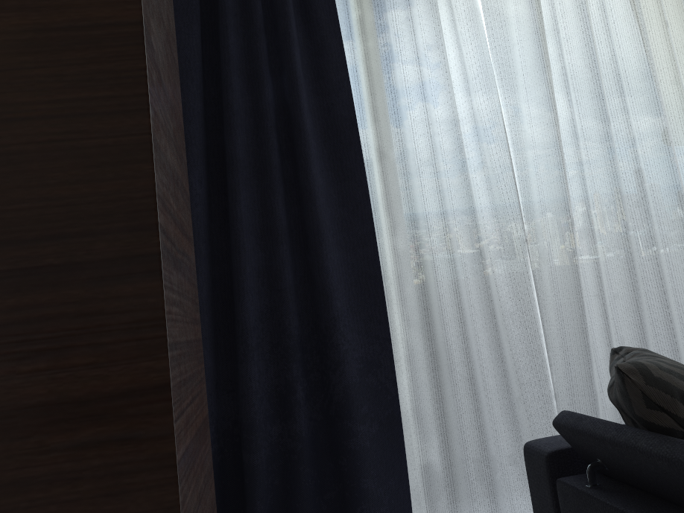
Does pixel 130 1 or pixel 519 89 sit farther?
pixel 519 89

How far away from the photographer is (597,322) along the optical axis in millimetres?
2593

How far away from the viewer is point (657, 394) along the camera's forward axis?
1.43 m

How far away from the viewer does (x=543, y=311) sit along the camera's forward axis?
256 cm

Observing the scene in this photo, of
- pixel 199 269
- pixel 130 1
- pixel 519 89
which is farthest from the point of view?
pixel 519 89

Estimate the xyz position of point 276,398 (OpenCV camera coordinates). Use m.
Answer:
(-0.23, 0.49, 2.35)

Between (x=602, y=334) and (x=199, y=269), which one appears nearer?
(x=199, y=269)

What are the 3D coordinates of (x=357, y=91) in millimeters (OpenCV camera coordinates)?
(61, -651, 2548)

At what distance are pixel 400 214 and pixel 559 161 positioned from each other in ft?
2.19

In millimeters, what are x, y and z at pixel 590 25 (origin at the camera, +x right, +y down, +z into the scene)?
(1035, -959, 2678)

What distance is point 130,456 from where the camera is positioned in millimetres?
704

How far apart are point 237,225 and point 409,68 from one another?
0.97m

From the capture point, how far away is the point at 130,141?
0.74 meters

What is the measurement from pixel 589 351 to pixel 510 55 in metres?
1.21

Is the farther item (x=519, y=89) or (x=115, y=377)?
(x=519, y=89)

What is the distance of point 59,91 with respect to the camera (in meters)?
0.73

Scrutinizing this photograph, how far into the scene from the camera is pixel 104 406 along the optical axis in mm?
706

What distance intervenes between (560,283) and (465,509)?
91cm

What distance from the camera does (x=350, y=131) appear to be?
2474 millimetres

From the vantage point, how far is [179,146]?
3.57 ft

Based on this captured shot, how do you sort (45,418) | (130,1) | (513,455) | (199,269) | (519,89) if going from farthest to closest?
1. (519,89)
2. (513,455)
3. (199,269)
4. (130,1)
5. (45,418)

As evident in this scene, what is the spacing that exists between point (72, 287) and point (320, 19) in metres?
2.04

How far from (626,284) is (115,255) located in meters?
2.31
